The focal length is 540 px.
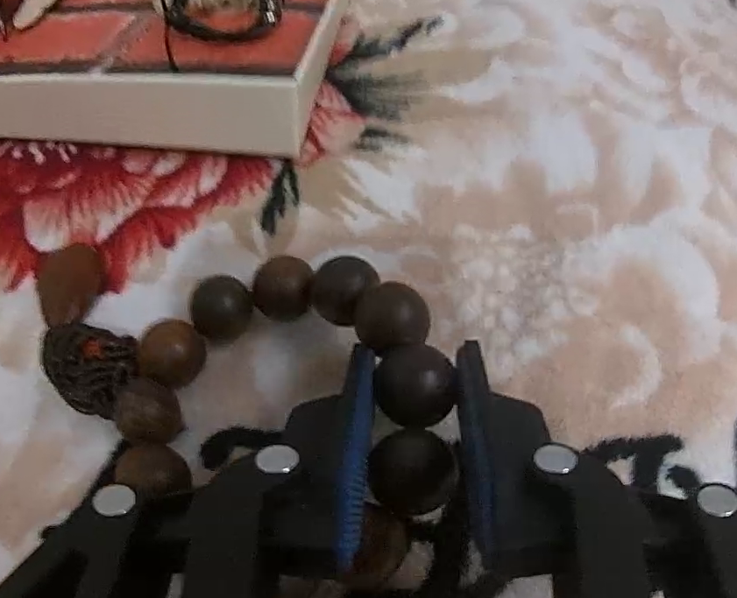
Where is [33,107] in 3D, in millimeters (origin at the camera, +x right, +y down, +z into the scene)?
(-144, -74, 187)

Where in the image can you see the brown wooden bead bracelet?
(271,333)

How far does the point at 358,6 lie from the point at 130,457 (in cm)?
27.8

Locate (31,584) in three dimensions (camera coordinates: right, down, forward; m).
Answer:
(-0.044, 0.039, 0.054)

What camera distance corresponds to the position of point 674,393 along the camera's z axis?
0.141 m

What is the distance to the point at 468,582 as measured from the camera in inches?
4.65

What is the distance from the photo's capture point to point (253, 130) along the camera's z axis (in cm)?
19.2

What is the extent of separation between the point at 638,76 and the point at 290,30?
0.628ft

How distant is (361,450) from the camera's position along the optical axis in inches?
3.53

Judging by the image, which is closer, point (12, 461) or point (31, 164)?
point (12, 461)

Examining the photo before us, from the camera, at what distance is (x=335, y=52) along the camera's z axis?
0.257m

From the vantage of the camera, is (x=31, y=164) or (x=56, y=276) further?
(x=31, y=164)

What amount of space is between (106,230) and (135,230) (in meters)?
0.012

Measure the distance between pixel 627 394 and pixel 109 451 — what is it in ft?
0.479

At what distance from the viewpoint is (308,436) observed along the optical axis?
0.304 ft

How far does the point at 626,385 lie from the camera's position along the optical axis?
0.473 feet

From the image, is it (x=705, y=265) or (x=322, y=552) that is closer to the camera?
(x=322, y=552)

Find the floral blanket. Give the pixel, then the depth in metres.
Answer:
(674, 166), 0.202 metres

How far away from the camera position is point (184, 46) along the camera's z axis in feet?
0.817
